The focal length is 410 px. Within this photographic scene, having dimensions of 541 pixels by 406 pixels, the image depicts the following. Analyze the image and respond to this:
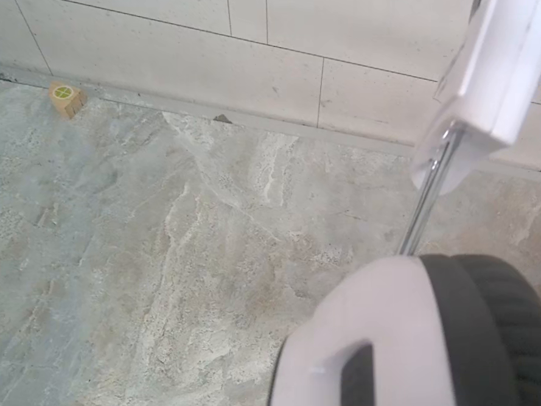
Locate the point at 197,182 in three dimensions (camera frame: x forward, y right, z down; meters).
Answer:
(0.460, -0.070, -0.016)

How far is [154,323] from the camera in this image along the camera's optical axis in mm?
372

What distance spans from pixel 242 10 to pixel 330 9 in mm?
88

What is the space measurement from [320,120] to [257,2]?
0.140m

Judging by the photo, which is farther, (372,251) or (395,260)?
(372,251)

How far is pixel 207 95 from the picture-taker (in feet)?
1.788

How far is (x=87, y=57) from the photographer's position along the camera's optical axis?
549 mm

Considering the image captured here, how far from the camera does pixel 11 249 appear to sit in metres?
0.419

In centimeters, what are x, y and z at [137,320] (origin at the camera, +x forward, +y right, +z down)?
(37.5, -10.8, 9.6)

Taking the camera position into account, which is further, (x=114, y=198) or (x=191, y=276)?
(x=114, y=198)

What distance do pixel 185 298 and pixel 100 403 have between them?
3.82 inches

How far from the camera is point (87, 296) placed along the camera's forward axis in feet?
1.279

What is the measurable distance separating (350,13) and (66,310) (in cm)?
36.0

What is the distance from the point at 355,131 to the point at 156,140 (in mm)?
227

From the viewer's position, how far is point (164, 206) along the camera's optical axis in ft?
1.453

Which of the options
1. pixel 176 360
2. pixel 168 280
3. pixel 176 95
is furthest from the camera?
pixel 176 95

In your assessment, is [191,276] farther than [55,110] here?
No

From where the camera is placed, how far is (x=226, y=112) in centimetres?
53.4

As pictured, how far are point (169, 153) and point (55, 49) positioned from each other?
17.7 cm

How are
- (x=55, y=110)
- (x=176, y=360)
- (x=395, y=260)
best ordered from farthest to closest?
(x=55, y=110), (x=176, y=360), (x=395, y=260)

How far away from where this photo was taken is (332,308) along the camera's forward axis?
75 mm

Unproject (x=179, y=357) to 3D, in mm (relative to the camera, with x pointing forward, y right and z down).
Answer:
(354, -73, 121)

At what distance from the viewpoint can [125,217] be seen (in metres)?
0.436
